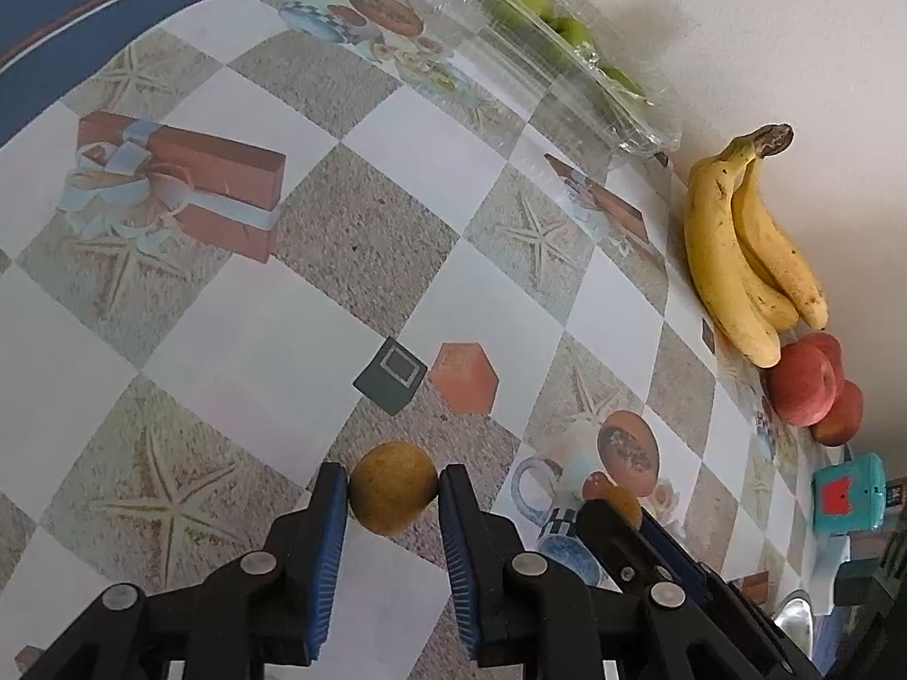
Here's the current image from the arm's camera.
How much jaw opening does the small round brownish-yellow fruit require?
~27mm
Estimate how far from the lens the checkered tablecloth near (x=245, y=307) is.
~152mm
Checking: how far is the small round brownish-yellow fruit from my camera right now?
~118mm
